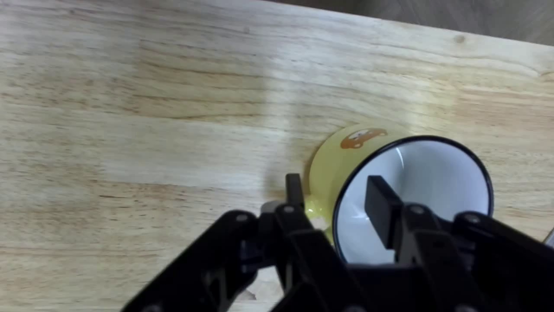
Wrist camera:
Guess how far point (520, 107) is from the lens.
Maybe 26.6 cm.
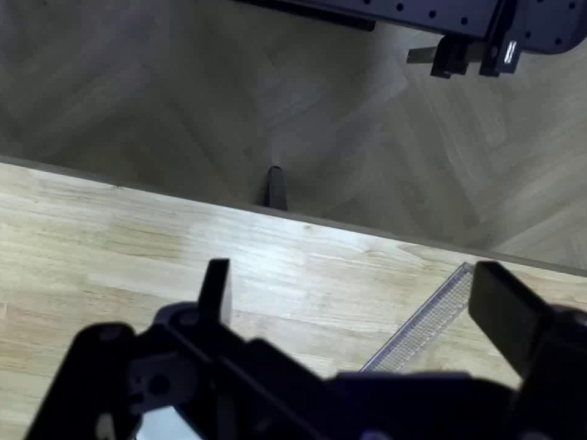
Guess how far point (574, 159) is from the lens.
Maybe 127.5 cm.
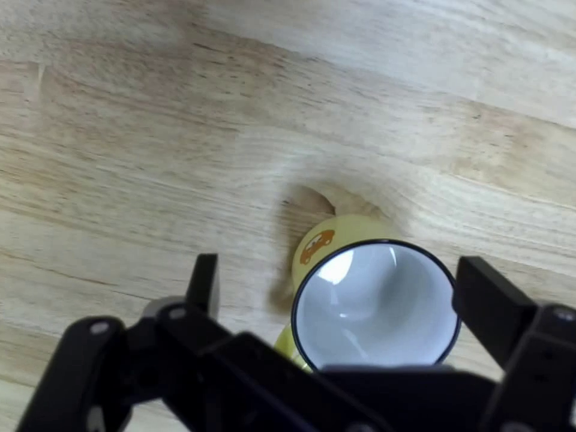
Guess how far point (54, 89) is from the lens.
Maybe 29.3 cm.
